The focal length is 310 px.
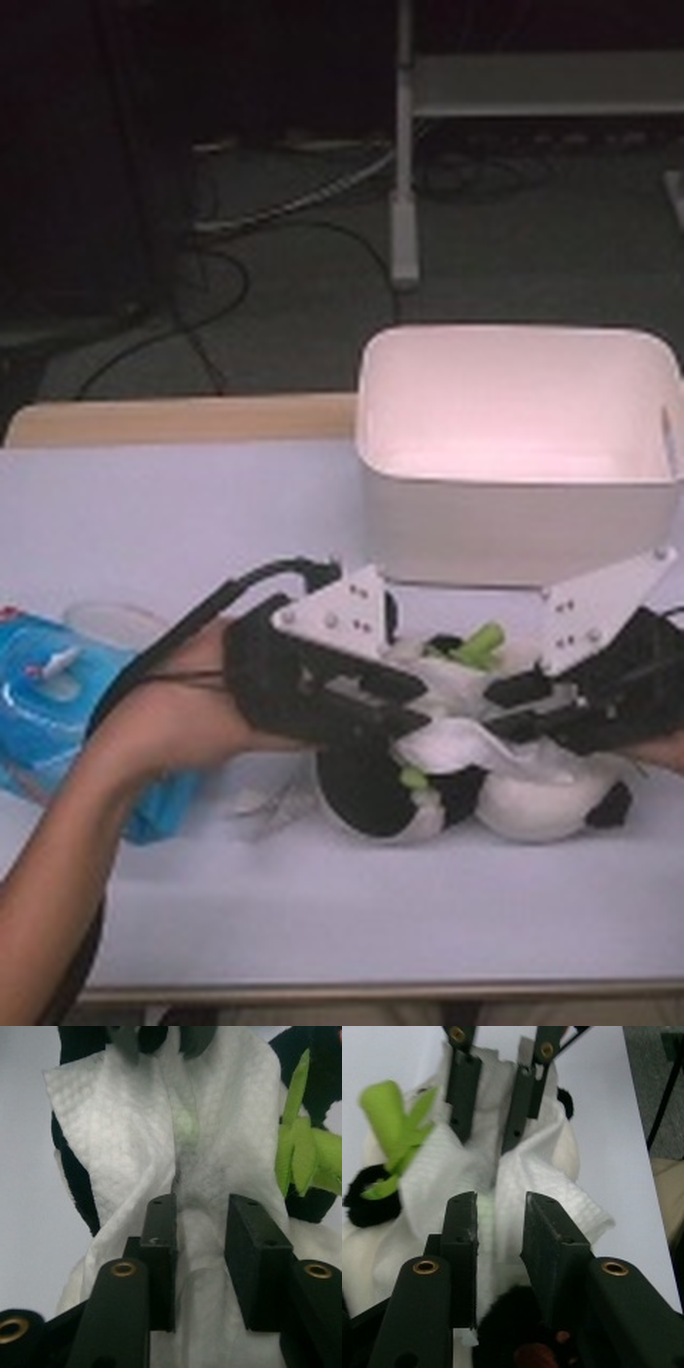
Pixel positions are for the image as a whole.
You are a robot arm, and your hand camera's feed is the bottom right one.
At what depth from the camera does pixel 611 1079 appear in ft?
1.065

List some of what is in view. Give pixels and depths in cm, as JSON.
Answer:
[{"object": "tissue", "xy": [456, 1169], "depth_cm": 11.9}, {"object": "bamboo", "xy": [395, 1117], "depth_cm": 12.4}]

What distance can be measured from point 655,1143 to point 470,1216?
1.197 metres

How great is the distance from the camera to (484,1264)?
0.347ft

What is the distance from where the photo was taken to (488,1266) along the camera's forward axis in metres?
0.107

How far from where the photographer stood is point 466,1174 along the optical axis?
11.8 centimetres

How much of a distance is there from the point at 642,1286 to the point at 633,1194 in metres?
0.210

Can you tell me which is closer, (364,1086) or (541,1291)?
(541,1291)

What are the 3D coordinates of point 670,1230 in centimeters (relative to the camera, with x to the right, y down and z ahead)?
(17.9, 3.9, 38.0)

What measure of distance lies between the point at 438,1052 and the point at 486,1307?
314 millimetres

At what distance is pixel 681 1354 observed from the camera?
0.052m

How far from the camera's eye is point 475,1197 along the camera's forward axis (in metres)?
0.102

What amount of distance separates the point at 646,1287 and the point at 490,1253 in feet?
0.172

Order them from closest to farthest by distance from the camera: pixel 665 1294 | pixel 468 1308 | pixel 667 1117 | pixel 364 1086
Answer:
pixel 468 1308 < pixel 665 1294 < pixel 364 1086 < pixel 667 1117

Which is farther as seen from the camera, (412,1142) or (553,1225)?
(412,1142)

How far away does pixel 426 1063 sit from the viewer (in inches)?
12.98

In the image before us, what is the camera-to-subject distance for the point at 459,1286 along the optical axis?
76 millimetres

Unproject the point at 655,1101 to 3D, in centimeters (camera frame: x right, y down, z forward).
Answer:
(53.5, -36.4, 124.3)
